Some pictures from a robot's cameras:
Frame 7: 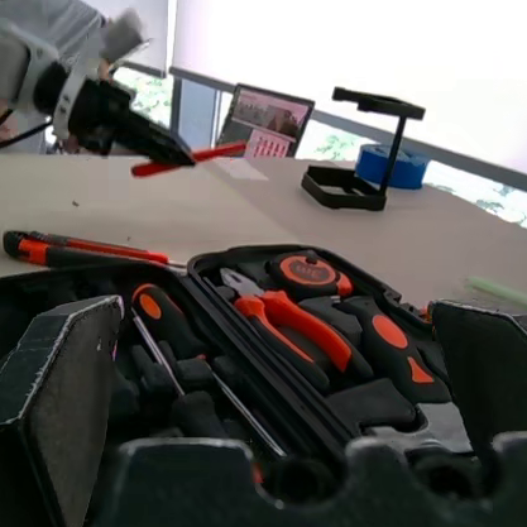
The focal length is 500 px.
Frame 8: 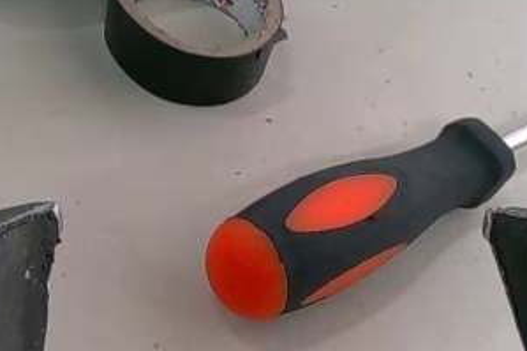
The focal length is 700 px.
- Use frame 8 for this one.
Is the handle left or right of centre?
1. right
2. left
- 1.
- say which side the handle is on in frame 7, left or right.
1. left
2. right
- 1.
